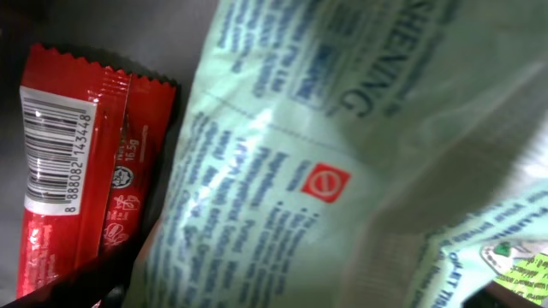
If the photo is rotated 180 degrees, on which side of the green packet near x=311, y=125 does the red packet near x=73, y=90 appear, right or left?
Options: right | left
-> right
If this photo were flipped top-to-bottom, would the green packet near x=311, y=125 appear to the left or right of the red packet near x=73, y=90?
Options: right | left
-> right
